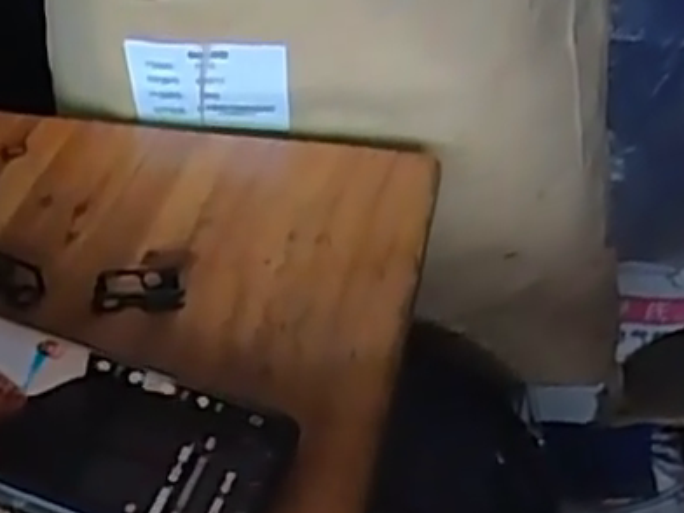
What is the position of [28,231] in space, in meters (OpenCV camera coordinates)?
(-0.157, -0.013, 0.545)

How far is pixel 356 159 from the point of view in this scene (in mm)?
609

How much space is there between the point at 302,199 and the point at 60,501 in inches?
9.59

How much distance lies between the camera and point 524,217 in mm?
696

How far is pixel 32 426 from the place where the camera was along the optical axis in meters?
0.390

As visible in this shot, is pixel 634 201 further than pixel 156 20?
Yes

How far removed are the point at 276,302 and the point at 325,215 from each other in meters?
0.072

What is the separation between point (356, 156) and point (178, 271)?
0.469 ft

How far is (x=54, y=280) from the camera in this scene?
508mm

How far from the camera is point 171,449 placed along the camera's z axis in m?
0.397

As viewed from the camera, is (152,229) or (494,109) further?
(494,109)

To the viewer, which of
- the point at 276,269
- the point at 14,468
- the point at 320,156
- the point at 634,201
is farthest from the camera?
the point at 634,201

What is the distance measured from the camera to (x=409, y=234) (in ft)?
1.787

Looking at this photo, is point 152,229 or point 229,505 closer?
point 229,505

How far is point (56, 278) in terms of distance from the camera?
511 millimetres

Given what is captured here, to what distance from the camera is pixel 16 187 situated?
0.574 meters

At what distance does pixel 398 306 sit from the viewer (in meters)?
0.502

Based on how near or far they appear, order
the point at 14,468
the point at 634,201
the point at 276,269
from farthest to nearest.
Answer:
the point at 634,201 → the point at 276,269 → the point at 14,468

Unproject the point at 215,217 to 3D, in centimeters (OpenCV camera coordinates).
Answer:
(-6.4, -1.9, 55.3)

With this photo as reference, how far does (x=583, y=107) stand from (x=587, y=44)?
37 millimetres

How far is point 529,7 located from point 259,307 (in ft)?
0.801

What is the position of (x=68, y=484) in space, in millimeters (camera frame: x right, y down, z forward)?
(-95, 79, 372)

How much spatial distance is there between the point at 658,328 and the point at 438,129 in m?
0.461
